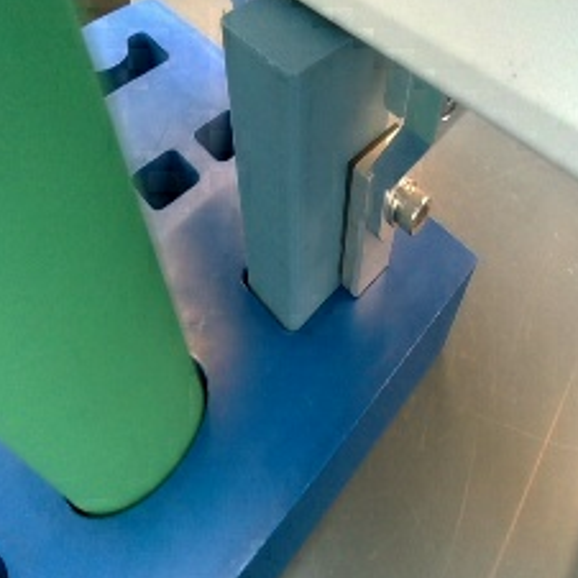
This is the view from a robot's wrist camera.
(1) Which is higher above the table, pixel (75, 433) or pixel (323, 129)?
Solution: Pixel (323, 129)
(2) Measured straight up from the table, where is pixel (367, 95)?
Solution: 4.0 in
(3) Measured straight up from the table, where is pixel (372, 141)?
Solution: 3.5 in
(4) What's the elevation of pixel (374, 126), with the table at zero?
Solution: 3.6 in
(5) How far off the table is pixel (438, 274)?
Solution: 1.6 in
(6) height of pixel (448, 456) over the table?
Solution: 0.0 in
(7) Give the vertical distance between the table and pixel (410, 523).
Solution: 0.0 in
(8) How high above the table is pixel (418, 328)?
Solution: 1.6 in
